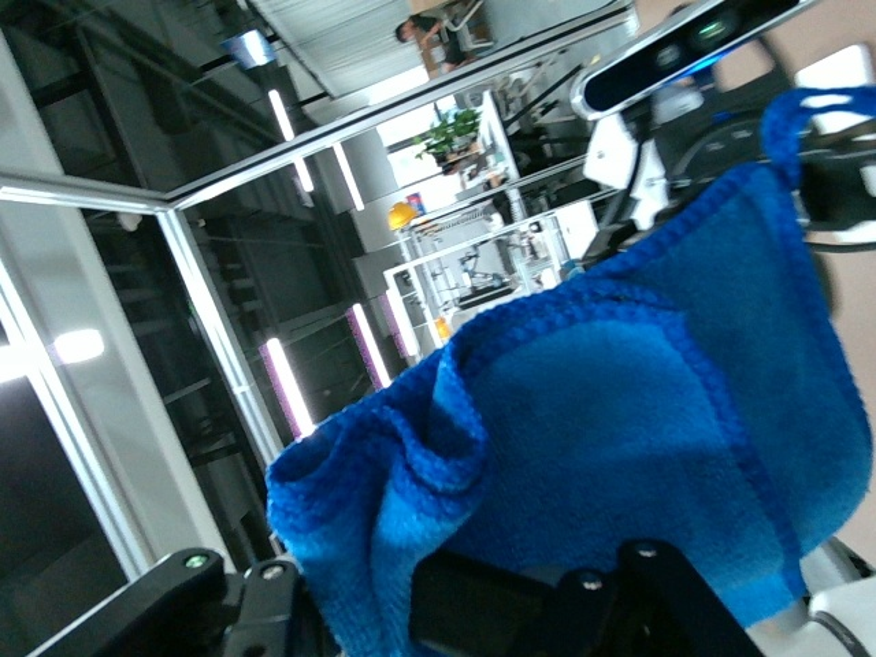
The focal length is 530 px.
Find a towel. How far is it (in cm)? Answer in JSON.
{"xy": [616, 438], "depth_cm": 14.5}
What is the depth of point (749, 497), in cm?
14.4
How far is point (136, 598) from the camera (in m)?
0.10
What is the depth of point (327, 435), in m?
0.12
